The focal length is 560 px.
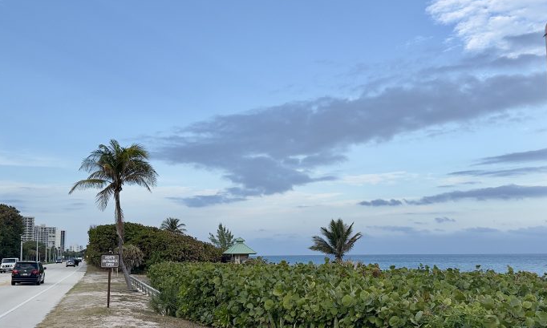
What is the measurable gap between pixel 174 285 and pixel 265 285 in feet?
23.0

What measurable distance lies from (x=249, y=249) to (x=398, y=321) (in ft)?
98.7

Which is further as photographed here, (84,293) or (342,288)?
(84,293)

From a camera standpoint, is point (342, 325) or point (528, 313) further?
point (342, 325)

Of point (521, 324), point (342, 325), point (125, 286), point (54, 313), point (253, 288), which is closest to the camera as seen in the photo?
point (521, 324)

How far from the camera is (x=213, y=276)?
13412 millimetres

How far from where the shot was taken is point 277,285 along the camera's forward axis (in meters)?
9.44

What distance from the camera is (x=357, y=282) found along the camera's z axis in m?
8.70

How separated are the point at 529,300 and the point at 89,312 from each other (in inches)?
553

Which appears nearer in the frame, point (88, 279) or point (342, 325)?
point (342, 325)

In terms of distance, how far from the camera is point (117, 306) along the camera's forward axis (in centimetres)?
1891

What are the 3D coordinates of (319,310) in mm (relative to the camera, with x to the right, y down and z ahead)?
(628, 2002, 7498)

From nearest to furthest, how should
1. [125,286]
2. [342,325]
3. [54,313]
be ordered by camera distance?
1. [342,325]
2. [54,313]
3. [125,286]

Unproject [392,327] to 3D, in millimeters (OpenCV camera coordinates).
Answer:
(1348, 1854, 6210)

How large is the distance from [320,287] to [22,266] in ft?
109

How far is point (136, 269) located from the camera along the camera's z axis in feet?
159

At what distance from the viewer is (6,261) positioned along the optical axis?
6777 centimetres

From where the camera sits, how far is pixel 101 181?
94.5 feet

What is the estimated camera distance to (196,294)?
1434 centimetres

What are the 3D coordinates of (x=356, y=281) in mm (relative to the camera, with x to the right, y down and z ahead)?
(1330, 1892, 8824)

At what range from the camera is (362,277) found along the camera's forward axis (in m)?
9.41

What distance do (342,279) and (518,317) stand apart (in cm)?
488

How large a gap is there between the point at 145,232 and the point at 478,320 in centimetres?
4581
